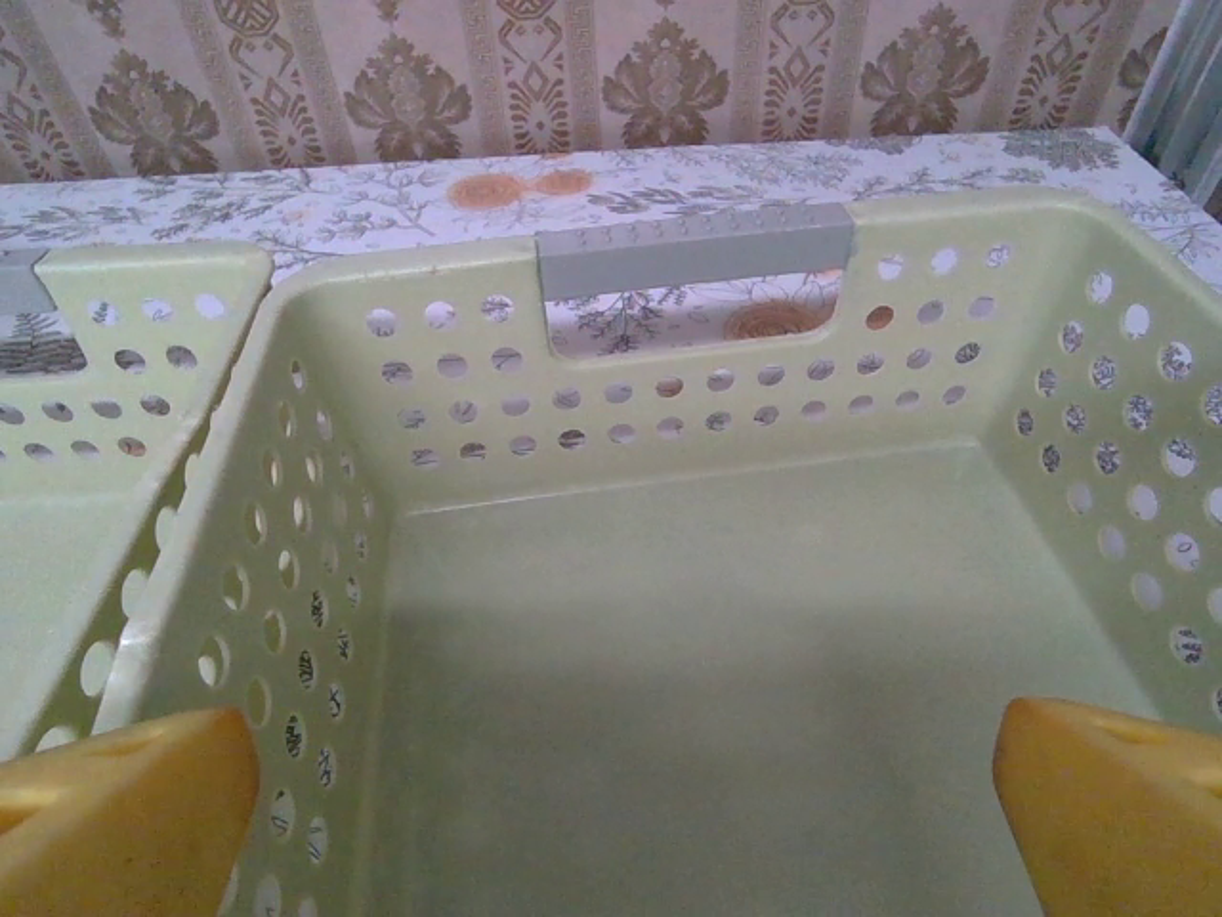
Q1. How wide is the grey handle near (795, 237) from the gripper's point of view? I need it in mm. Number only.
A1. 16

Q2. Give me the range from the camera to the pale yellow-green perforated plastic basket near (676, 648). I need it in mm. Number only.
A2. 195

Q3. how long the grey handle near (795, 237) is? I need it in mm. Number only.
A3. 79

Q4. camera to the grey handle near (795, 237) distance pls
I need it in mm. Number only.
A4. 186

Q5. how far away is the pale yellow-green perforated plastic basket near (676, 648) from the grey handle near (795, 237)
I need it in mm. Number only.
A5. 109

